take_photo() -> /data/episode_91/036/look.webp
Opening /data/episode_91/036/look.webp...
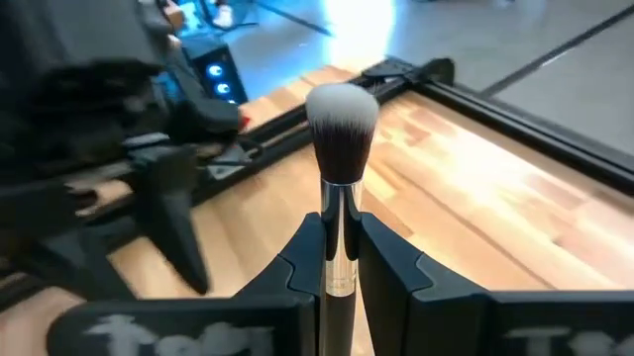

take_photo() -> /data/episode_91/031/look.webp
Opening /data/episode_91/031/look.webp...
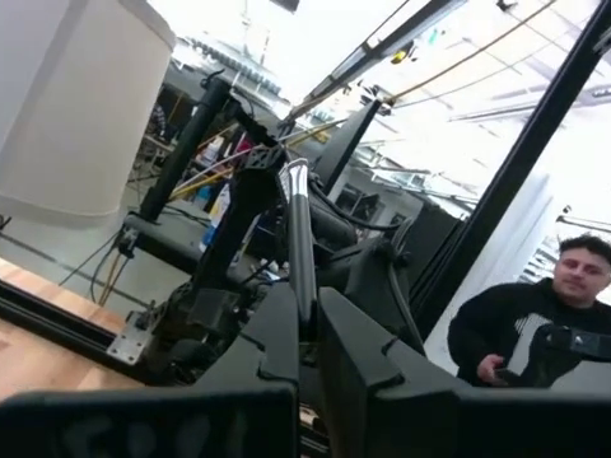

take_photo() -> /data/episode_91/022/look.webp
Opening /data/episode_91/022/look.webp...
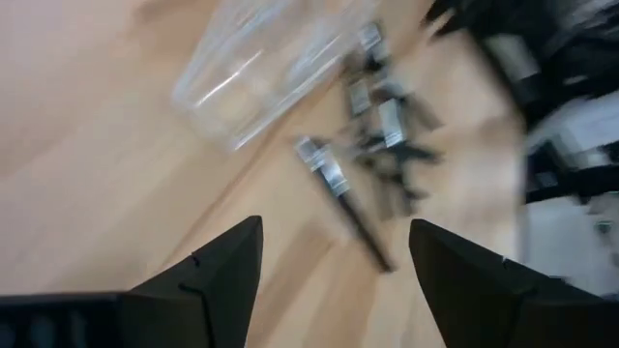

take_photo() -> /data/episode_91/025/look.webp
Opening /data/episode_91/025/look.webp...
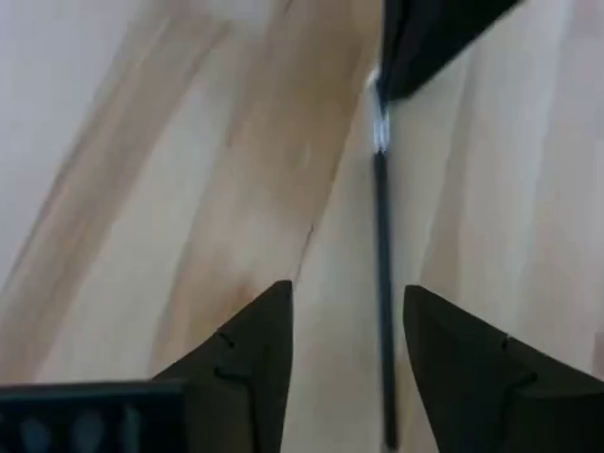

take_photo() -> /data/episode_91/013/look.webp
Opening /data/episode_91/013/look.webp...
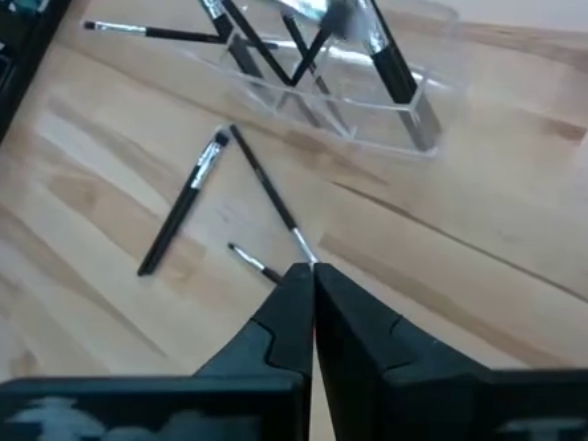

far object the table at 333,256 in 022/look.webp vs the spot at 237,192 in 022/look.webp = The table at 333,256 in 022/look.webp.
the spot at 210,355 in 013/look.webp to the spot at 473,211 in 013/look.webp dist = 20.7cm.
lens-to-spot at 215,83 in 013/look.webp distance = 36.3cm.
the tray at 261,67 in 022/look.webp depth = 23.3cm.
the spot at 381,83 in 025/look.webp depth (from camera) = 15.8cm.
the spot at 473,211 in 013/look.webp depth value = 26.0cm.
